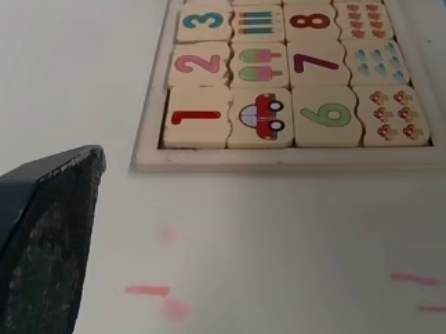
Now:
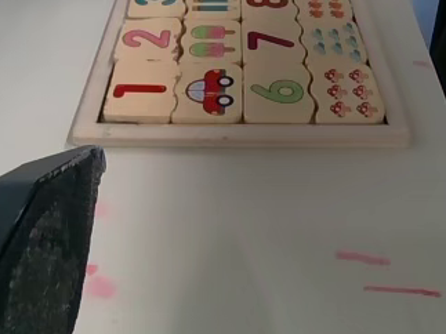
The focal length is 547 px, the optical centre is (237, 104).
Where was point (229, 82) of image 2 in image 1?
[279, 106]
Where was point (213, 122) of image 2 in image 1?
[266, 146]
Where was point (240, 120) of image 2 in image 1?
[292, 145]
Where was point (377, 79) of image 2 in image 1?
[421, 100]
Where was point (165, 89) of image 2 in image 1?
[219, 114]
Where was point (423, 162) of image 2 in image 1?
out of view
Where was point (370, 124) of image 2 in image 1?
[416, 146]
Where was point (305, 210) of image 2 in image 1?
[359, 233]
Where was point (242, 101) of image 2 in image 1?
[293, 125]
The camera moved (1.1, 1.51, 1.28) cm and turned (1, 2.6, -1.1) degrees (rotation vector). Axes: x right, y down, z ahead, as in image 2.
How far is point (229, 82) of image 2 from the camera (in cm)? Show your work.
Match in image 1: (279, 106)
Lens distortion: small
With the camera's turn undone = (279, 106) rotated by (-1, -2.6, 1.1) degrees = (254, 116)
Parallax in y = 116 - 82 = 34 px
Pixels from centre = 116 - 104 = 12 px
Depth = (focal length × move down - pixels from centre × move ahead) / parallax = (547 × 1.51 - 12 × 1.28) / 34 = (825.97 - 15.36) / 34 = 810.61 / 34 = 23.8 cm
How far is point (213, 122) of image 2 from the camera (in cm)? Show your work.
Match in image 1: (266, 146)
Lens distortion: small
With the camera's turn undone = (266, 146) rotated by (-1, -2.6, 1.1) degrees = (240, 156)
Parallax in y = 156 - 122 = 34 px
Pixels from centre = 156 - 104 = 52 px
Depth = (focal length × move down - pixels from centre × move ahead) / parallax = (547 × 1.51 - 52 × 1.28) / 34 = (825.97 - 66.56) / 34 = 759.41 / 34 = 22.3 cm
